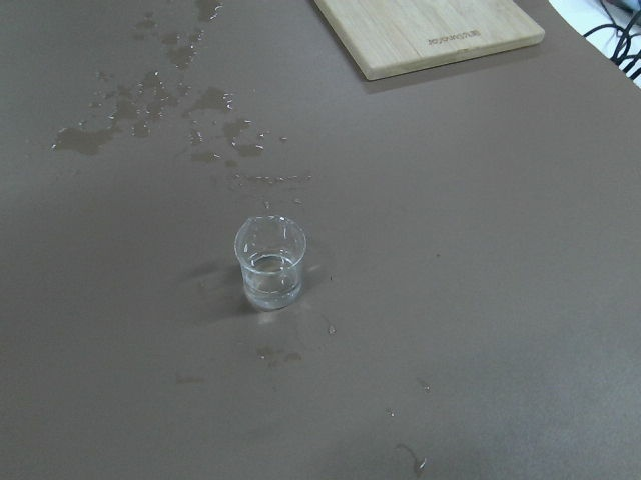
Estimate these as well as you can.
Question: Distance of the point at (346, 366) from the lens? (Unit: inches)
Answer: That's 13.4 in.

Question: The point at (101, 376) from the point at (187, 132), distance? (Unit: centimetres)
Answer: roughly 24.4 cm

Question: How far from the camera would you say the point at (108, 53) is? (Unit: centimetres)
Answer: Its depth is about 51.9 cm.

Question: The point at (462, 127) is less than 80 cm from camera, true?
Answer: Yes.

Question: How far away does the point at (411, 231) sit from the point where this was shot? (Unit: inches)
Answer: About 16.2 in from the camera.

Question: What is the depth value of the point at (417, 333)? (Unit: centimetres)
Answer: Depth: 35.8 cm.

